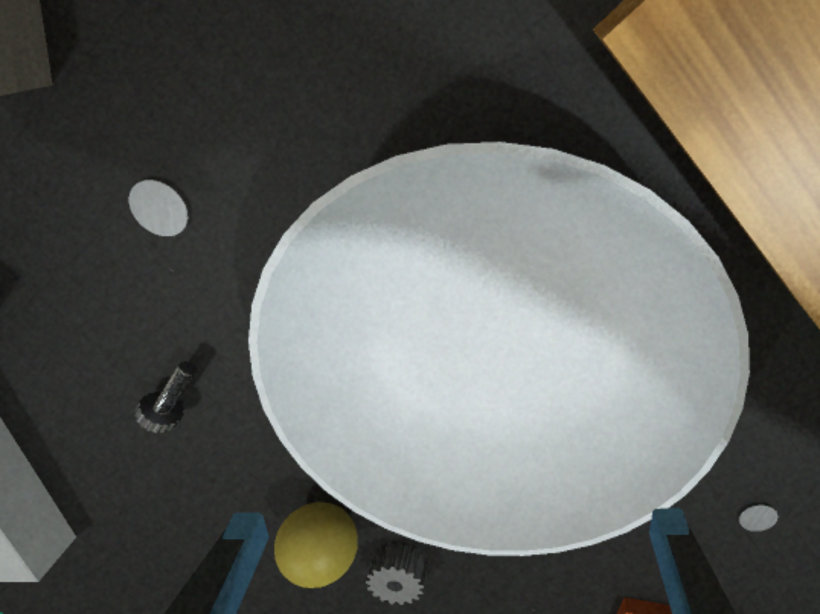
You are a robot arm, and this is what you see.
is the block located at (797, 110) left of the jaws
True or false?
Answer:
False
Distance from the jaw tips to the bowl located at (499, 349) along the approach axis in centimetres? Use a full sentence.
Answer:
The approach-axis offset between the TCP and the bowl is 12.0 centimeters.
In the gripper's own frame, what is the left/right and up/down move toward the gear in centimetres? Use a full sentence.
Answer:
The end effector points straight at the gear after shifting 4.2 centimeters to the left and 16.4 centimeters down.
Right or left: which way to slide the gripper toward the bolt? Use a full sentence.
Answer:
The lateral correction needed for the bolt is to the left.
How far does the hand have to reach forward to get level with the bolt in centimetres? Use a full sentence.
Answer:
The bolt lies ahead of the gripper tips, along the gripper axis, by 12.3 centimeters.
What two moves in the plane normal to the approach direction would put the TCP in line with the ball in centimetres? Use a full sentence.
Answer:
To center the ball on the tool axis, the gripper moves 7.6 centimeters to the left and 12.5 centimeters down.
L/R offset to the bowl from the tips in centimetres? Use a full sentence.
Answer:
The left/right gap between the gripper fingers and the bowl measures 0.9 centimeters to the right.
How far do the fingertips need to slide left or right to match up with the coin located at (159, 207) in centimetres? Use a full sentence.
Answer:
I need to move sideways to line up with the coin located at (159, 207), and the move is 12.2 centimeters to the left.
